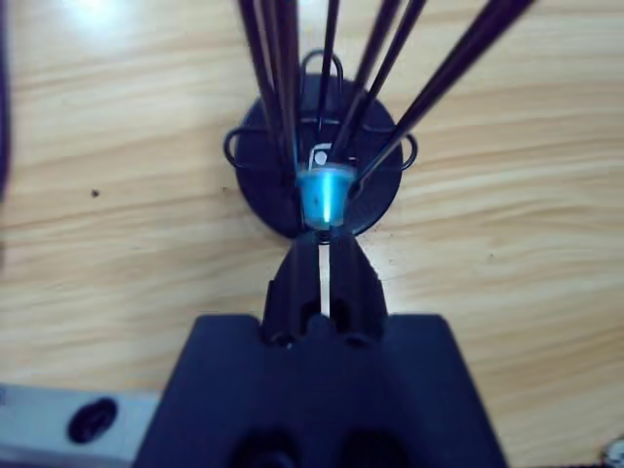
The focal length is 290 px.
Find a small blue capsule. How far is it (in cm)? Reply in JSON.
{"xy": [325, 195], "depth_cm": 15.7}
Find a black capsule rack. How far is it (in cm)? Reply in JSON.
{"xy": [263, 180], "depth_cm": 18.8}
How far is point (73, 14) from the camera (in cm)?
18.5
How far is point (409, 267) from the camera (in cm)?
20.3
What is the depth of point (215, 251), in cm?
19.4
